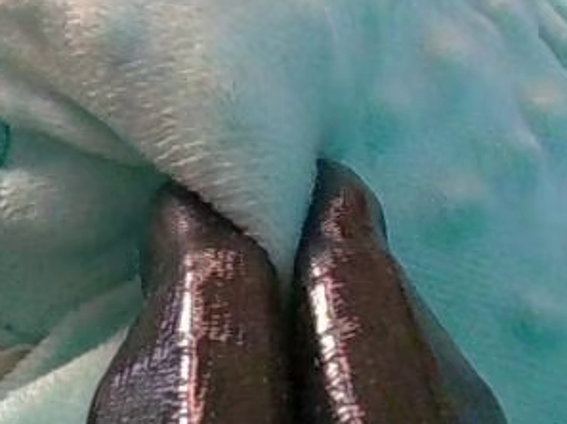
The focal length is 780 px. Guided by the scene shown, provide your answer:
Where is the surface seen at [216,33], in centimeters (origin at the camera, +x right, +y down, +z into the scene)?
(-0.8, -2.1, 8.9)

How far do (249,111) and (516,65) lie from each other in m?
0.074

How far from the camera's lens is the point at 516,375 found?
0.365 feet

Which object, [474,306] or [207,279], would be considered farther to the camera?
[474,306]

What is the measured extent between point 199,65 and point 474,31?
0.069 meters

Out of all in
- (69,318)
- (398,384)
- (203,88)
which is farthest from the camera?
(69,318)

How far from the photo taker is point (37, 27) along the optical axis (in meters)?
0.097

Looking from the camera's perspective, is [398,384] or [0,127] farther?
[0,127]

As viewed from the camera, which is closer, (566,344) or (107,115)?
(107,115)

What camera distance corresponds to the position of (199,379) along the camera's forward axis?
0.202 feet

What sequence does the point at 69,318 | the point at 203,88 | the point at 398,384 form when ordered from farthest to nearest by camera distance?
the point at 69,318, the point at 203,88, the point at 398,384

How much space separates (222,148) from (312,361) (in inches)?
1.01

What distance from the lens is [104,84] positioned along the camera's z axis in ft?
0.292

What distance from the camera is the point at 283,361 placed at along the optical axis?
67 mm

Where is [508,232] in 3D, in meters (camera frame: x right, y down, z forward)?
(0.033, 0.003, 0.119)

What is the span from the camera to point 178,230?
0.079 meters

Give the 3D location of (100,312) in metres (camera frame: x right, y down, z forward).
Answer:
(-0.024, 0.013, 0.103)

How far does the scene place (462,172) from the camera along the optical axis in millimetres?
118

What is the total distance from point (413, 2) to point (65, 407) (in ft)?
0.276

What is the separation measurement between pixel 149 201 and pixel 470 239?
0.160ft

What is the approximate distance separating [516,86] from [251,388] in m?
0.093

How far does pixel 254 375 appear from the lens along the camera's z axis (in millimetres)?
63

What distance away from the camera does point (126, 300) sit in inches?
3.96
